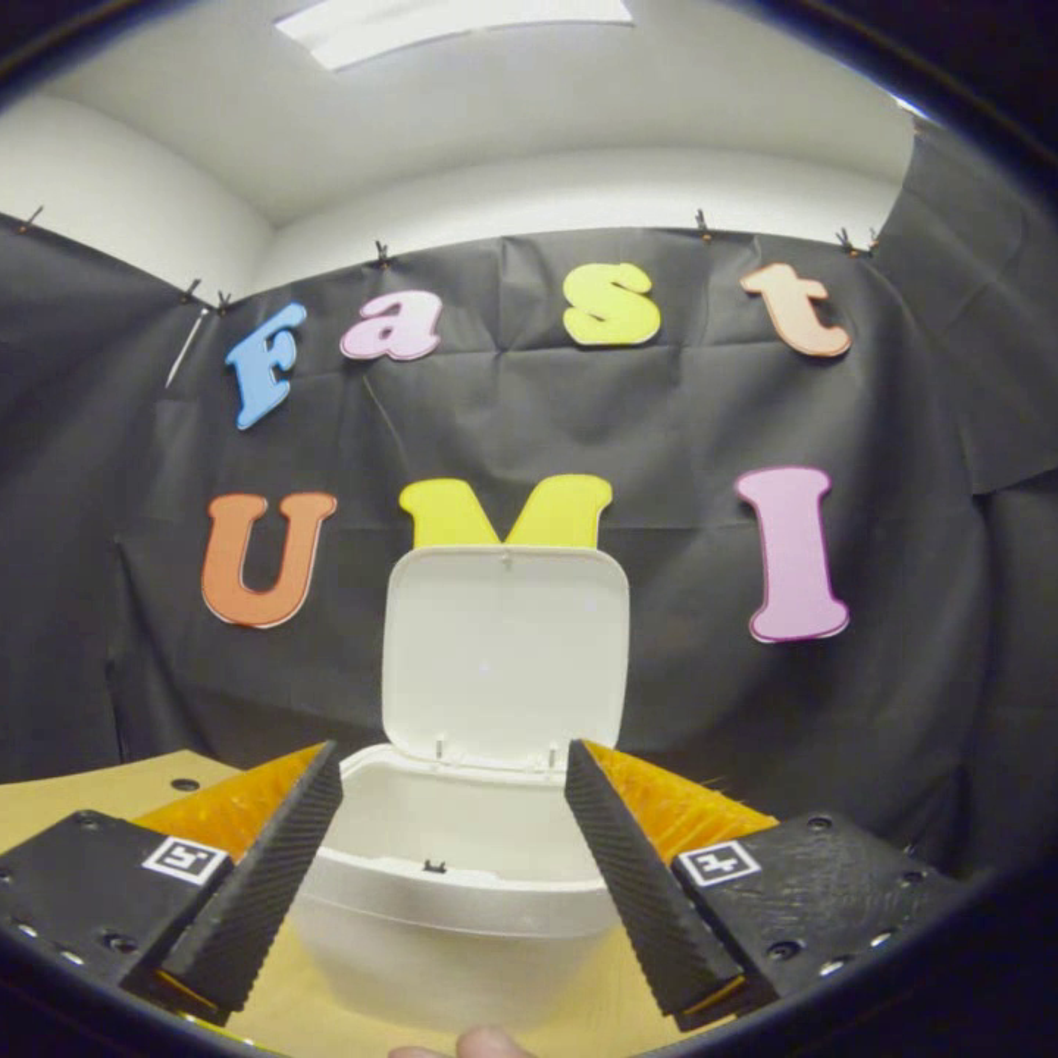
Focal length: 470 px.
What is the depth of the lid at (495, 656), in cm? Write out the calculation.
Actual size ≈ 18.8 cm
Endpoints: (384, 653), (626, 661)
Apparent size = √((626 - 384)² + (661 - 653)²) = 242 px
Distance = focal length × actual size / apparent size = 470 × 18.8 / 242 = 36.5 cm
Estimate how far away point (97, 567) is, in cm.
88.5
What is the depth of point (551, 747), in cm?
32.9
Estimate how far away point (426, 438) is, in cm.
83.8
